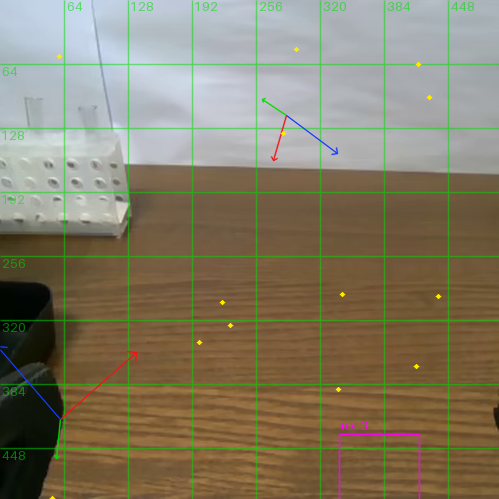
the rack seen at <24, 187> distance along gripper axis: 31.3cm
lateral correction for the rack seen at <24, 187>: Left: 26.8cm
